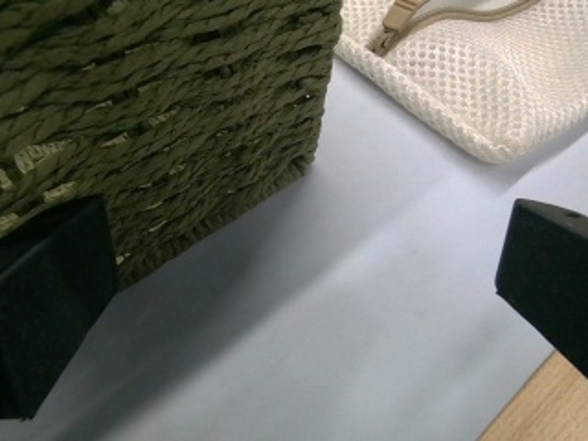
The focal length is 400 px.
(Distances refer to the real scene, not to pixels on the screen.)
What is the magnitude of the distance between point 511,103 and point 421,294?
0.276 ft

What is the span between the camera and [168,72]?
3.32 inches

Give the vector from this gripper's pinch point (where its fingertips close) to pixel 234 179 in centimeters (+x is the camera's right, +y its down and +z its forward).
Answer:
(-2.4, -1.5, 1.2)

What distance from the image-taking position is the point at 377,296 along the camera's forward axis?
0.429 feet

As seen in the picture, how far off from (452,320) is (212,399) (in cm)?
7.8

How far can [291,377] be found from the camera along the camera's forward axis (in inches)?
4.58

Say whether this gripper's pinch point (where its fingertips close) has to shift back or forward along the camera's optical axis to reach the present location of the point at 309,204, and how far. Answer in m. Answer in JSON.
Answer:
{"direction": "forward", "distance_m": 0.035}

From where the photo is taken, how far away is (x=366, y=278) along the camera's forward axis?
0.439 feet

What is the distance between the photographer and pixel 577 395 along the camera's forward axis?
0.120m

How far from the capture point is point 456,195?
0.154 m

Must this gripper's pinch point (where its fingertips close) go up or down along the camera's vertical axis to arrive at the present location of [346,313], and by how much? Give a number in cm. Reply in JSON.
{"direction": "down", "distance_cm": 2.7}

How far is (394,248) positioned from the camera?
0.140 m

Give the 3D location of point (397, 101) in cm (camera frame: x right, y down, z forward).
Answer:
(4.5, -5.2, 17.7)

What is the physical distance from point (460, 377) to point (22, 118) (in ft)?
0.418

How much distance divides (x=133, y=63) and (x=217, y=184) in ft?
0.167

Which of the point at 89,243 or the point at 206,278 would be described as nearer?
the point at 89,243

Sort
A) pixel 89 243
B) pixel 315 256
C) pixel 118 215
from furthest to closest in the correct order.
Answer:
pixel 315 256 > pixel 118 215 > pixel 89 243

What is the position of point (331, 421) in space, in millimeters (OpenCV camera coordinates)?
(10, 56, 111)

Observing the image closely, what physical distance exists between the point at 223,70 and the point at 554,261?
0.267ft

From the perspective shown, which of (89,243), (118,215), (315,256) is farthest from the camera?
(315,256)

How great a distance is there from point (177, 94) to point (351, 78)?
0.371ft

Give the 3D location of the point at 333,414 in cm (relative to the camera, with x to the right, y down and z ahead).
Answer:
(1.1, 5.5, 11.2)

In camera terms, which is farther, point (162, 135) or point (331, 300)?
point (331, 300)

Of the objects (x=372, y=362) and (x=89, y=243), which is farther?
(x=372, y=362)

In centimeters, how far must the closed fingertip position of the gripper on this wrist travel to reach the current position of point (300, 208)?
3.4

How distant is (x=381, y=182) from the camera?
154 millimetres

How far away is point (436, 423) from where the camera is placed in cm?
11.3
